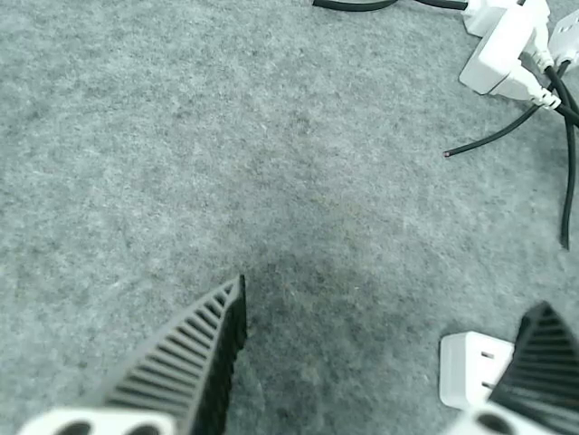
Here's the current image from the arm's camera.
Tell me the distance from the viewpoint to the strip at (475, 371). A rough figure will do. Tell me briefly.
I'd say 16 cm.
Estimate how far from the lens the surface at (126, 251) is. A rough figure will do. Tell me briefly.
Its depth is about 16 cm.
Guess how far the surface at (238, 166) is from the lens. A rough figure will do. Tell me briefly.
Looks like 19 cm.
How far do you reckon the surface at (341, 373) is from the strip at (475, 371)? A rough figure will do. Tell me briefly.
5 cm
